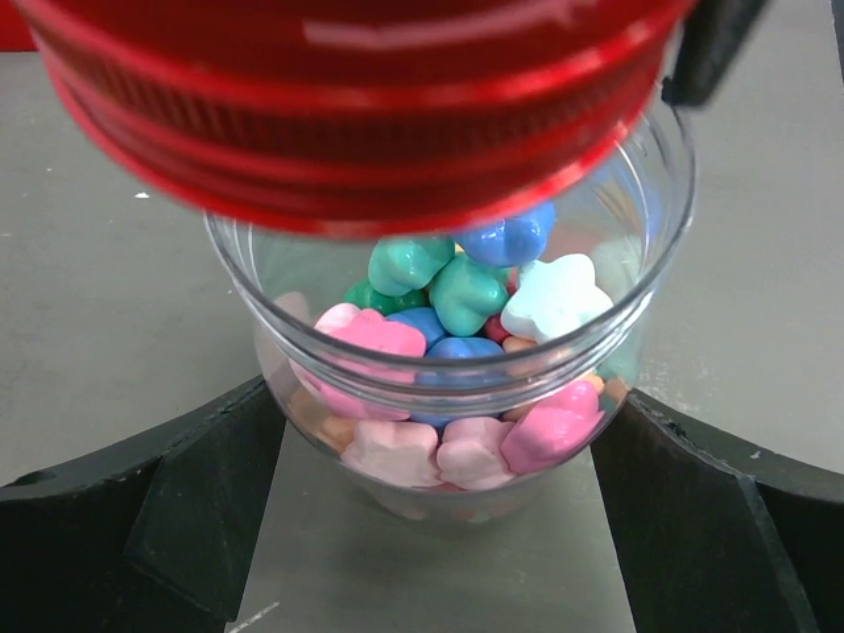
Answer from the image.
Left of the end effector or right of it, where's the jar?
right

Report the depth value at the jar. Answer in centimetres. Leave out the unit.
10.6

